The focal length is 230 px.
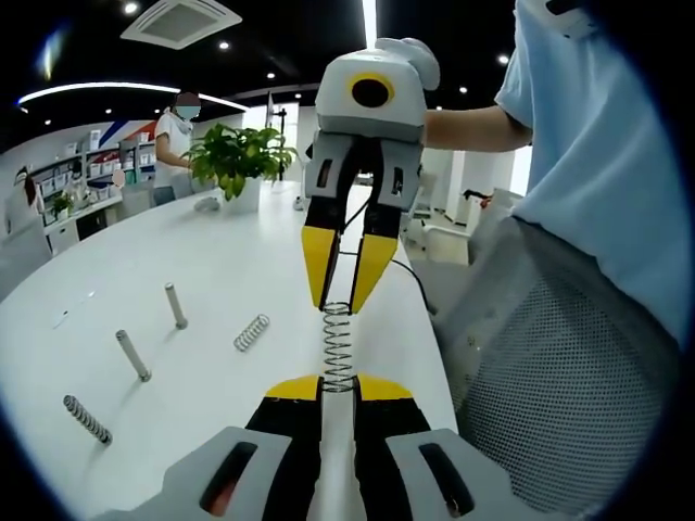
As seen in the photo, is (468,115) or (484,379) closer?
(484,379)

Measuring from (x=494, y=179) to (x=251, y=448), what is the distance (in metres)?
5.212

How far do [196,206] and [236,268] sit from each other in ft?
2.095

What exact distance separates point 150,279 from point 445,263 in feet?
4.117

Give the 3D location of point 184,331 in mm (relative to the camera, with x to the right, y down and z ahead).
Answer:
(-188, 74, 218)

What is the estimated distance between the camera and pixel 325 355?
0.220 meters

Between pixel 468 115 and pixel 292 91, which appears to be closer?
pixel 468 115

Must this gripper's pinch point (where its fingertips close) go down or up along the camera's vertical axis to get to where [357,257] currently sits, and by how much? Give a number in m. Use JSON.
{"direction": "up", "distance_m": 0.065}

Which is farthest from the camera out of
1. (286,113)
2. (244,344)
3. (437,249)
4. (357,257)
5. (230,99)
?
(230,99)

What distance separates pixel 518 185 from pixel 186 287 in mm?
5211

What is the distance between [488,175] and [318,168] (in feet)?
16.541

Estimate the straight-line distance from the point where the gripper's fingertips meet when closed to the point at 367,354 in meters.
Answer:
0.115

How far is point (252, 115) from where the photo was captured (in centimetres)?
457.6

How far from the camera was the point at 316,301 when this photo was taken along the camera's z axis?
13.0 centimetres

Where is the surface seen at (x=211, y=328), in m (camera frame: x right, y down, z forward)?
(-0.154, 0.069, 0.232)

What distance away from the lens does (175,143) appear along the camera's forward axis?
0.966 metres

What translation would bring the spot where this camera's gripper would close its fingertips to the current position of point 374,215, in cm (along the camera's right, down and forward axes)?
(1.6, -9.1, 2.0)

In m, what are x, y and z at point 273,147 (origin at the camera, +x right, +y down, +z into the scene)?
(-0.228, -0.404, 0.654)

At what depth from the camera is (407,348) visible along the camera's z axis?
23.4 centimetres

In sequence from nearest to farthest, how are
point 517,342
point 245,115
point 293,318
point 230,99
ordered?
point 517,342 < point 293,318 < point 230,99 < point 245,115

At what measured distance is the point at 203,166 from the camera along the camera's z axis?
1.990 ft

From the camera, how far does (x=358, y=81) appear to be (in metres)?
0.102

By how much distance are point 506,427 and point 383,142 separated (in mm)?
252

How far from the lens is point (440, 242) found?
1248 mm

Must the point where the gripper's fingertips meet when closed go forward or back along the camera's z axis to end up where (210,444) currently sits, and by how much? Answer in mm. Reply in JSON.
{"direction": "back", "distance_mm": 70}

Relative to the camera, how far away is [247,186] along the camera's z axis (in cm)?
68.4

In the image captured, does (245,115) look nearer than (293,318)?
No
